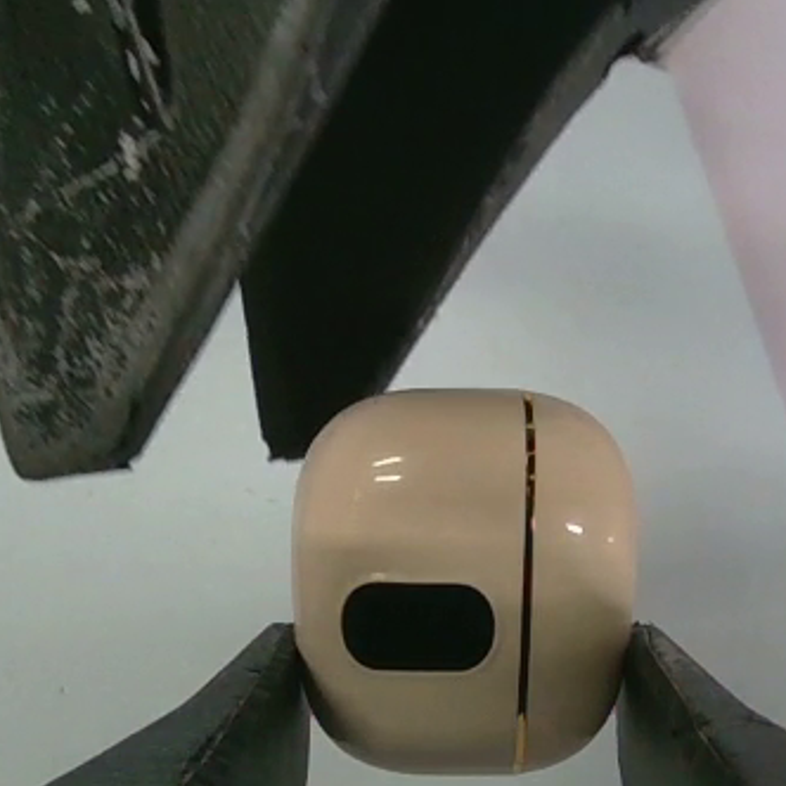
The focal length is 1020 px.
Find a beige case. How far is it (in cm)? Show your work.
Position in the image: (465, 495)
Opposite edges: (465, 391), (465, 772)
Span in pixels = 772 - 391 = 381 px
Real span ≈ 5.0 cm
Distance from the camera = focal length × real span / span in pixels = 1020 × 5.0 / 381 = 13.4 cm
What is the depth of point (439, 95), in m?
0.14
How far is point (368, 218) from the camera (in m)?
0.15
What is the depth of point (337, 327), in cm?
15.3
